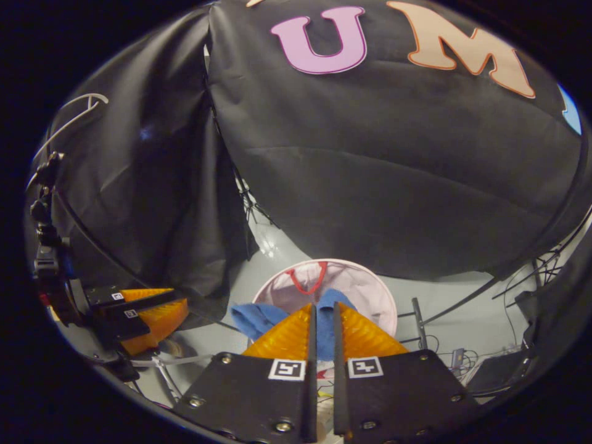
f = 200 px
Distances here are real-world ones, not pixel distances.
The segment joining the spot at pixel (430, 337) and the spot at pixel (350, 353) has a length of 83 cm.
Out of the spot at pixel (345, 108) and the spot at pixel (282, 243), closest to the camera is the spot at pixel (345, 108).
The distance from the camera to the spot at pixel (430, 337) comes out to 53 cm.
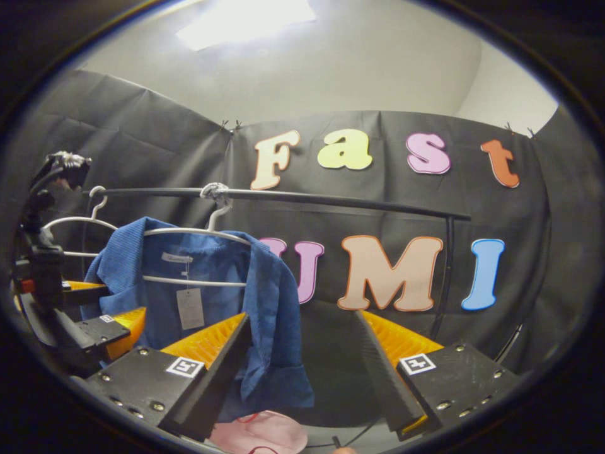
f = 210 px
The segment joining the spot at pixel (212, 204) and the spot at pixel (238, 222) has a length of 21 cm.
Out of the spot at pixel (238, 222) and the spot at pixel (343, 213), closest to the camera is the spot at pixel (343, 213).
The distance from the camera to the spot at pixel (176, 205) comes out to 79 cm.
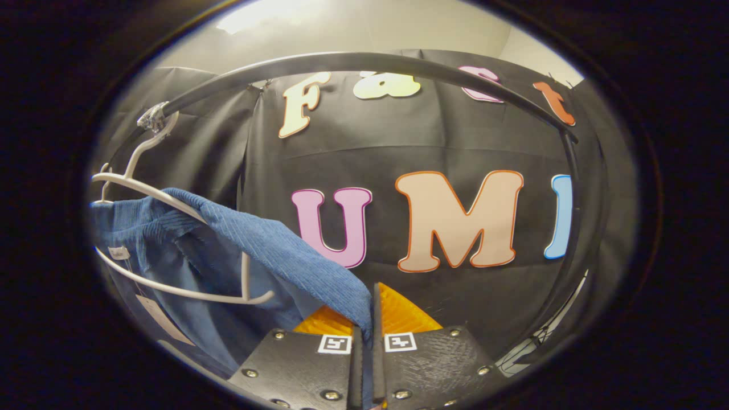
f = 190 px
The segment joining the spot at pixel (414, 275) and the spot at pixel (453, 183) has a length of 30 cm.
Out of the spot at pixel (453, 183) and the spot at pixel (352, 292), closest to the camera is the spot at pixel (352, 292).
The distance from the camera to the spot at pixel (414, 275) comes out to 46 cm.
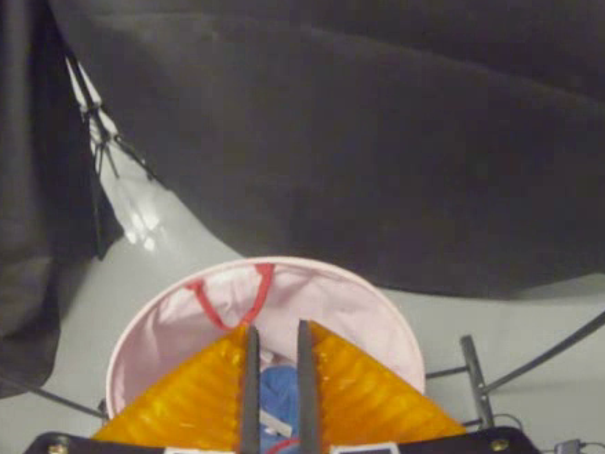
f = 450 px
The segment joining the spot at pixel (352, 84) and the spot at pixel (593, 232) has a length of 47 cm.
The distance from the camera to the spot at pixel (33, 62) comes out to 60 cm.
